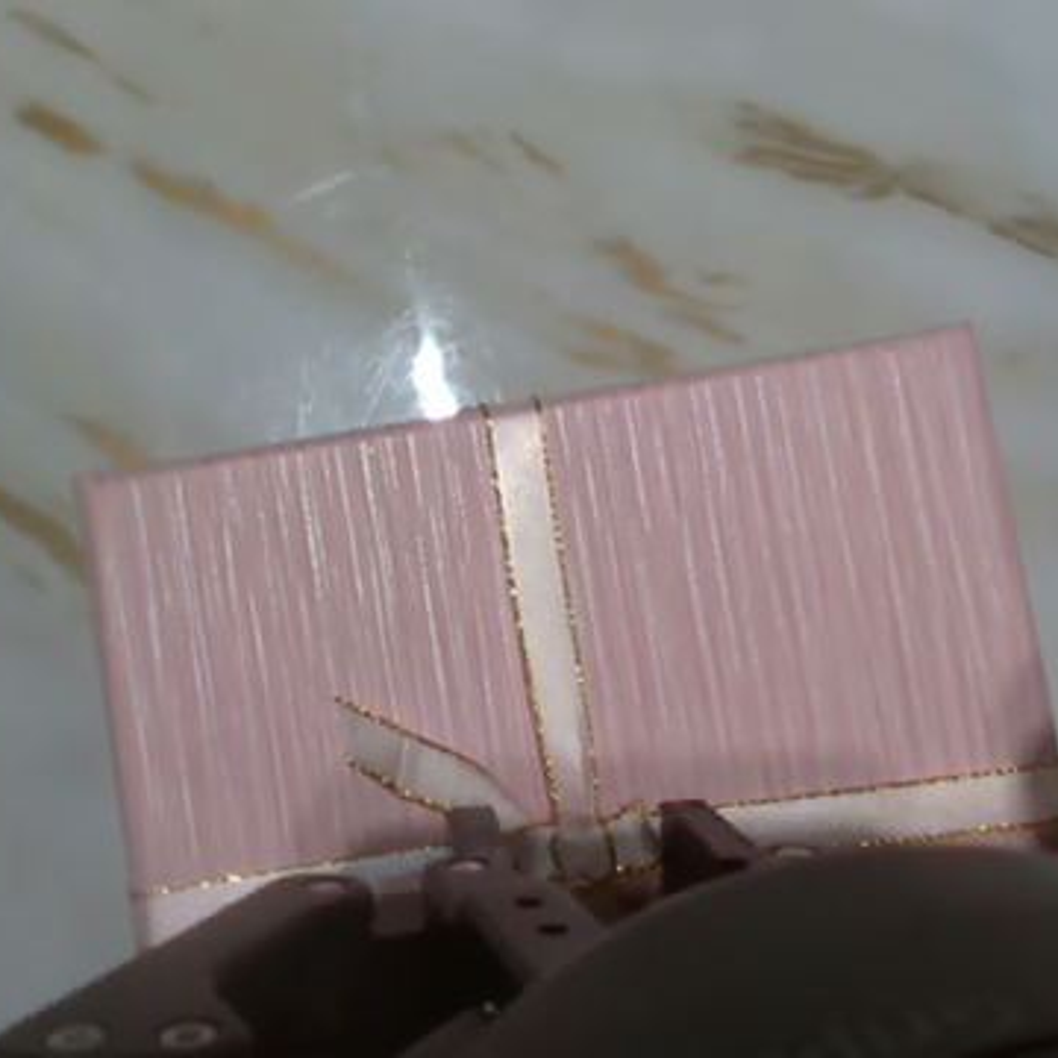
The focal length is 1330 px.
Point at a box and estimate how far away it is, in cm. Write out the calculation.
Pixel: (336, 615)
Edges: (111, 724), (1021, 586)
Span in the image = √((1021 − 111)² + (724 − 586)²) = 920 px
Real span ≈ 11.8 cm
Depth = focal length × real span / span in the image = 1330 × 11.8 / 920 = 17.1 cm
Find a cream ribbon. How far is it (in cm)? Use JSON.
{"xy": [527, 559], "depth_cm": 17.3}
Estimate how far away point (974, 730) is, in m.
0.167
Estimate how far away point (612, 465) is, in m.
0.174
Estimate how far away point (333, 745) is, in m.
0.172
